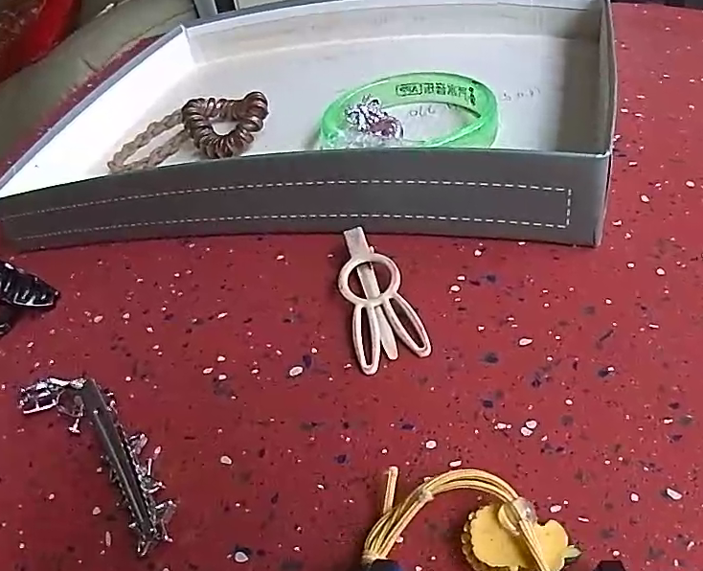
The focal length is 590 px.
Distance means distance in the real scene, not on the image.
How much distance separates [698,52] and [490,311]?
26.5 centimetres

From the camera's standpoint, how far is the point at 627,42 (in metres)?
0.318

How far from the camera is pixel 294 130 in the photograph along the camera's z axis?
281mm

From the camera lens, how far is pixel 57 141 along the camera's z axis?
31.2 centimetres

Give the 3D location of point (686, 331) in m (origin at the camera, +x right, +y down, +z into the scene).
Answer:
(0.097, 0.010, 0.153)

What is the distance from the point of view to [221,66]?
1.297 ft

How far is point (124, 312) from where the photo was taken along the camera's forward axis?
219 millimetres

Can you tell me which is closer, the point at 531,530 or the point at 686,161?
the point at 531,530

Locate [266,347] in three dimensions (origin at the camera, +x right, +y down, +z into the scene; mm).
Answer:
(-27, 19, 185)

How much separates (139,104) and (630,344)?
34.7 cm

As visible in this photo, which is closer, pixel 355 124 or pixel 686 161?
pixel 686 161

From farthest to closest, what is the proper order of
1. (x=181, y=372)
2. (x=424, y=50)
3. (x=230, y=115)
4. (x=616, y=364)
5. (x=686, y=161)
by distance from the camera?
(x=424, y=50)
(x=230, y=115)
(x=686, y=161)
(x=181, y=372)
(x=616, y=364)

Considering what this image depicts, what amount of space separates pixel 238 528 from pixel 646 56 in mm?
323

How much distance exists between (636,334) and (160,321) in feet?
0.526

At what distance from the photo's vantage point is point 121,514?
0.154 metres

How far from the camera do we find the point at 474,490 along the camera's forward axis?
0.439 ft

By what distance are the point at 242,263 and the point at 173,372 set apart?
50mm

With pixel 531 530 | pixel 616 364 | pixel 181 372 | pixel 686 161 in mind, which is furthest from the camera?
pixel 686 161

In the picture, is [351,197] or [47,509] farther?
[351,197]

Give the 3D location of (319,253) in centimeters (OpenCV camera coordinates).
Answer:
(-1.2, -1.2, 21.3)

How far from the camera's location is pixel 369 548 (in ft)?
0.416

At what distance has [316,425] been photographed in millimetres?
158

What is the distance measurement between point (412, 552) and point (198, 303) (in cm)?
12.2
